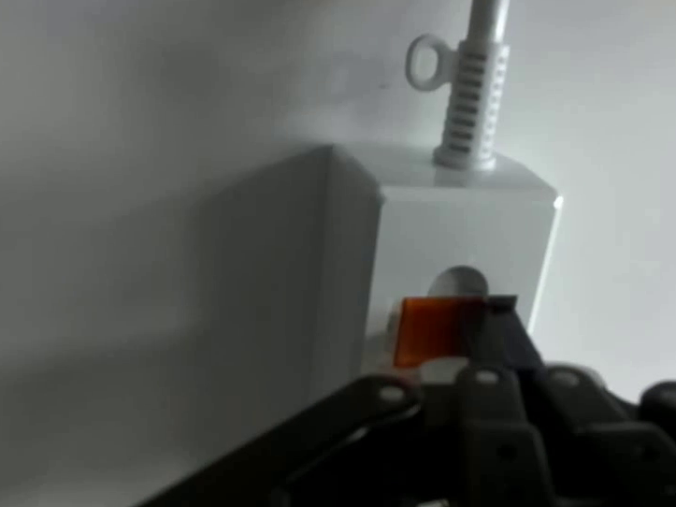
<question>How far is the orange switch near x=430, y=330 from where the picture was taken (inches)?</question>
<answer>6.6in</answer>
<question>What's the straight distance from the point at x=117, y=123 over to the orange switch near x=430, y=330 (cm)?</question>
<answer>9.2cm</answer>
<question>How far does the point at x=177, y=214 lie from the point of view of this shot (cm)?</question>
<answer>18.4cm</answer>
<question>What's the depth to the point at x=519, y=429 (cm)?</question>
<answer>10.2cm</answer>
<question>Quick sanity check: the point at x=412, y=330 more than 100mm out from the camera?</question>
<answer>Yes</answer>
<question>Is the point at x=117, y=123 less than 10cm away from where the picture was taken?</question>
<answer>No</answer>
